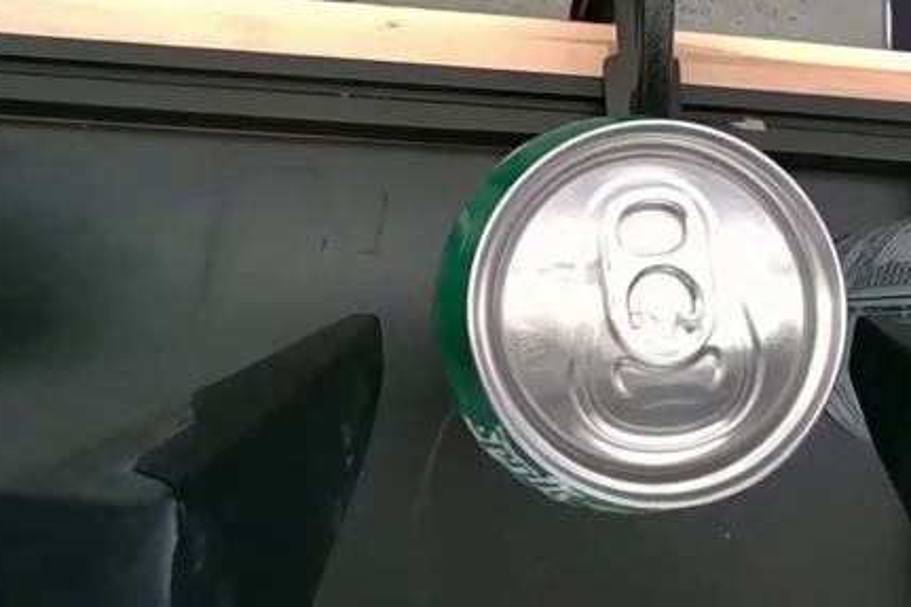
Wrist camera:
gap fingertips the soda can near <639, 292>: 14 mm
